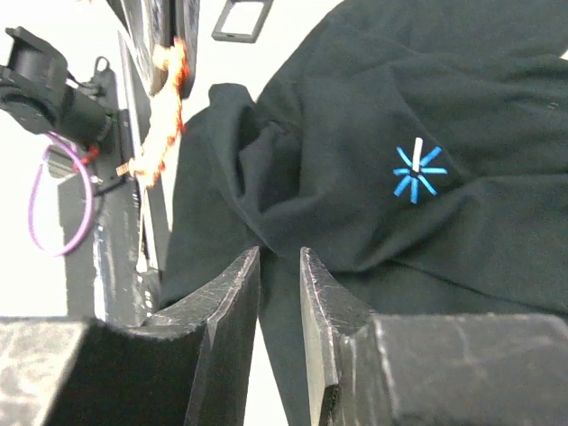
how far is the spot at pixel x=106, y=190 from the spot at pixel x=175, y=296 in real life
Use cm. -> approx 19.8 cm
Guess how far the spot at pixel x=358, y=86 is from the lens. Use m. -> I'd estimate 0.324 m.
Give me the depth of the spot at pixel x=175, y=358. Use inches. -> Around 2.1 in.
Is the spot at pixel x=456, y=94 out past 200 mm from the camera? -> yep
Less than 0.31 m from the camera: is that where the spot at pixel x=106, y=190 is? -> nope
